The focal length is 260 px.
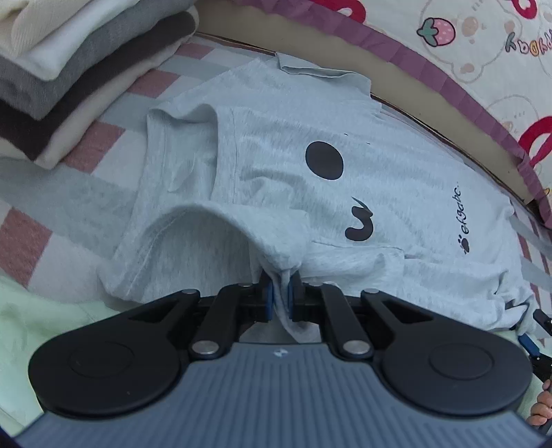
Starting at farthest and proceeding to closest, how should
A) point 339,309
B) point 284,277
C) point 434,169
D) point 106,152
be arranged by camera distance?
point 434,169, point 106,152, point 284,277, point 339,309

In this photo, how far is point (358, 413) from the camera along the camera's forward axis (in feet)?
0.131

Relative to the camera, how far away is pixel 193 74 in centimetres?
28.6

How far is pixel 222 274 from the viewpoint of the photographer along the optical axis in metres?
0.160

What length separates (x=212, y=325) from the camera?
0.072 metres

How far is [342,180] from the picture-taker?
0.255m

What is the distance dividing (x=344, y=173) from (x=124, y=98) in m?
0.264

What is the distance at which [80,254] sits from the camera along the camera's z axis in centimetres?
15.2

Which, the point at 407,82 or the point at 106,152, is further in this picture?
the point at 407,82

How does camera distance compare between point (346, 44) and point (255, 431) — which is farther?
point (346, 44)

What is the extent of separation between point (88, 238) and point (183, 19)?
317mm

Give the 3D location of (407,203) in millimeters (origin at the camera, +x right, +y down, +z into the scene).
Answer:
(150, -23, 276)

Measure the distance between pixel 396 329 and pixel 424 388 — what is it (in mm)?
25

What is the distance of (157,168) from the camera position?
0.199m

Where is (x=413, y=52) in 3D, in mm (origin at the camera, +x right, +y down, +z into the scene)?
(244, -309, 343)

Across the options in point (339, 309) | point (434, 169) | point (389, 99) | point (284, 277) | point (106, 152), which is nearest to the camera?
point (339, 309)

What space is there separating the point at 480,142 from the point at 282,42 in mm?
470

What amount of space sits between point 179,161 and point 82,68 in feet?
0.432

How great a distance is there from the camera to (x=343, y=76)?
1.245ft

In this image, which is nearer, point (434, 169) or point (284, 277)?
point (284, 277)

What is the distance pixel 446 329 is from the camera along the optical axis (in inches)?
2.44

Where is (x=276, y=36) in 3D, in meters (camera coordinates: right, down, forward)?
(-0.004, -0.333, 0.374)

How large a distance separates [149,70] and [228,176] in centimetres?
21.7
